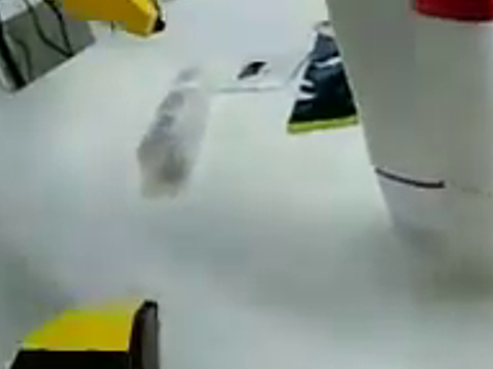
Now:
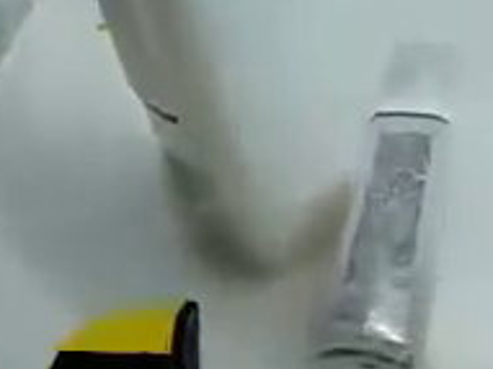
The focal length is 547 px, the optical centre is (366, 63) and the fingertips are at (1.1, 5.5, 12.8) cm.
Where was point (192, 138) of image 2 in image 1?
[448, 199]
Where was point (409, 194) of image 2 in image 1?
out of view
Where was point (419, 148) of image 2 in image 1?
out of view
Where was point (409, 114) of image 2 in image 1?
out of view
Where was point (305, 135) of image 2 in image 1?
out of view
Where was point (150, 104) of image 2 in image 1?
[399, 177]
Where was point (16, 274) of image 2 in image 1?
[266, 332]
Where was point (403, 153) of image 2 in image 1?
out of view
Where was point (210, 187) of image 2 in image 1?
[446, 241]
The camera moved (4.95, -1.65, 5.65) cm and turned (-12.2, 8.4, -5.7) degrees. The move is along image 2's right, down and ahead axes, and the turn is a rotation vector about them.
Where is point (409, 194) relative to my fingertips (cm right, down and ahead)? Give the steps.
Match in image 1: out of view, so can't triangulate
Depth by eye ≈ 15.4 cm
Right of the camera = (x - centre x) · depth / focal length = (409 - 366) · 15.4 / 547 = 1.2 cm
Down from the camera = (y - centre y) · depth / focal length = (194 - 63) · 15.4 / 547 = 3.7 cm
From the fingertips = (right, down, depth) - fingertips = (1.2, 3.7, 15.4) - (1.1, 5.5, 12.8) = (0.1, -1.8, 2.6) cm
Would closing now pinch that exact spot? no
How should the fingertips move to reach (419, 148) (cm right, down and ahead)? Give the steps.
Match in image 1: out of view, so can't triangulate
Depth by eye ≈ 16.8 cm
Right of the camera = (x - centre x) · depth / focal length = (419 - 366) · 16.8 / 547 = 1.6 cm
Down from the camera = (y - centre y) · depth / focal length = (148 - 63) · 16.8 / 547 = 2.6 cm
From the fingertips = (right, down, depth) - fingertips = (1.6, 2.6, 16.8) - (1.1, 5.5, 12.8) = (0.5, -2.9, 4.0) cm
Would closing now pinch that exact spot? no
